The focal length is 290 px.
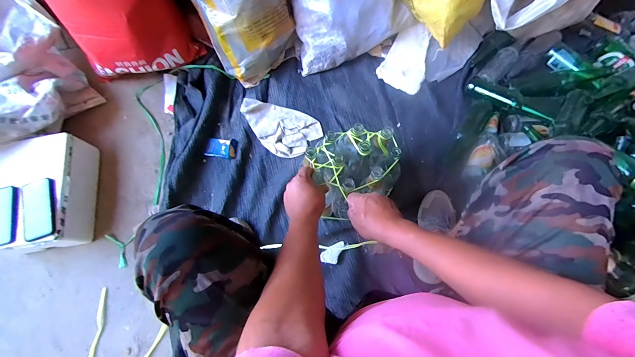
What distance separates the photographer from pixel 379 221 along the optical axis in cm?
51.0

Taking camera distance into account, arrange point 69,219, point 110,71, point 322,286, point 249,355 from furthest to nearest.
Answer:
point 110,71 > point 69,219 > point 322,286 > point 249,355

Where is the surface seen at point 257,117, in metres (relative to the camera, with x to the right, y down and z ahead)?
(-0.199, -0.202, 0.967)

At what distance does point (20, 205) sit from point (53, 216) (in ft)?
0.296

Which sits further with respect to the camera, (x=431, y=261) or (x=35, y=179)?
(x=35, y=179)

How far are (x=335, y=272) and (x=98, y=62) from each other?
3.289 feet

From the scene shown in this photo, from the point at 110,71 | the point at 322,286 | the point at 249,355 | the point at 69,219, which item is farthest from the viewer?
the point at 110,71

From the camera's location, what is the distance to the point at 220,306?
13.73 inches

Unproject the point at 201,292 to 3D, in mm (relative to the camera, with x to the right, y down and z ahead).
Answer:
(-141, 138, 351)

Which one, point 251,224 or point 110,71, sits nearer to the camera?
point 251,224

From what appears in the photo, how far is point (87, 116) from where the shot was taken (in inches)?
39.97

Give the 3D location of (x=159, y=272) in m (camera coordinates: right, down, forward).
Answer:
(-0.191, 0.114, 0.351)

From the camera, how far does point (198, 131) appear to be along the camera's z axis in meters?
0.928

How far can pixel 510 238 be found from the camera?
1.346 ft

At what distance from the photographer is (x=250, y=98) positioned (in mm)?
982

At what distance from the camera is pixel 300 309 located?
1.122 ft

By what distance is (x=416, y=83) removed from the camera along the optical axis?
99.1 centimetres

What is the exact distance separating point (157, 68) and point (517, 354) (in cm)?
113.0

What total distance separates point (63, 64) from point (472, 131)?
1.394 metres

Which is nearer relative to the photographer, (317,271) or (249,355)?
(249,355)

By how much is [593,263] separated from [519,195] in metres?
0.117

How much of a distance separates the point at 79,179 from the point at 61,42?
2.154ft

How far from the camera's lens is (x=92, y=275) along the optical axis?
84.7 cm
